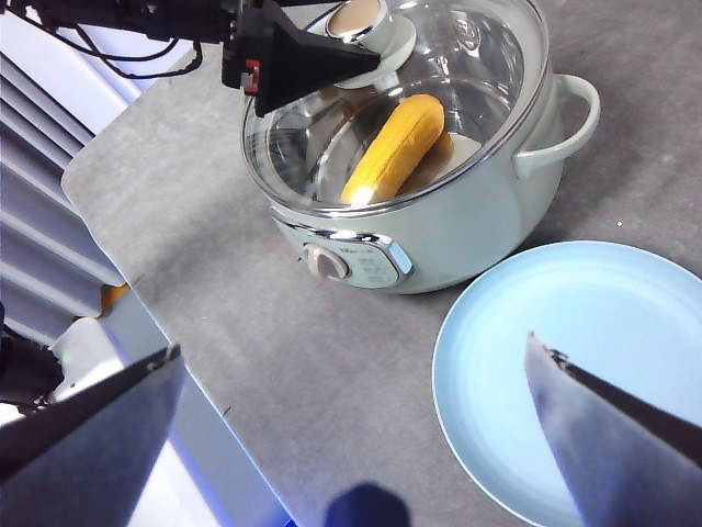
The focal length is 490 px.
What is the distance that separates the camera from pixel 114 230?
2.099 ft

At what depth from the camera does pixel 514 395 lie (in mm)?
355

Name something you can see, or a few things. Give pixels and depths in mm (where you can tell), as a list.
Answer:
- yellow corn (397, 148): 409 mm
- plate (582, 362)
- steamer (440, 226): 333 mm

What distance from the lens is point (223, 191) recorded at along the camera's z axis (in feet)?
1.960

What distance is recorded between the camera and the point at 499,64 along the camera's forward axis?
0.391 metres

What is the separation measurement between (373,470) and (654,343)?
0.217m

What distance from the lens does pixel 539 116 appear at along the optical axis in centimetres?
31.9

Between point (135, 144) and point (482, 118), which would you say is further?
point (135, 144)

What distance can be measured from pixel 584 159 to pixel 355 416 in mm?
293

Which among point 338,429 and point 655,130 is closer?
point 338,429

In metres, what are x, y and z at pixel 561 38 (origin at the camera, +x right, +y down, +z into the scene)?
(0.207, -0.230, 0.512)

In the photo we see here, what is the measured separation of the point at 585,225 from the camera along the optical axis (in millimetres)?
402

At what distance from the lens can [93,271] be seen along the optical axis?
5.298ft

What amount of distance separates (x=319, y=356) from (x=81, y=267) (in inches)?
56.60

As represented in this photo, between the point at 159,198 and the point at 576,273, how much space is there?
0.504 metres

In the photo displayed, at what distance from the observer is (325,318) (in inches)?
17.86

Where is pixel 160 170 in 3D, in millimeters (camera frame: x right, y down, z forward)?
(-267, -122, 667)

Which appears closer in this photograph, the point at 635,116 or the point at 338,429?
the point at 338,429
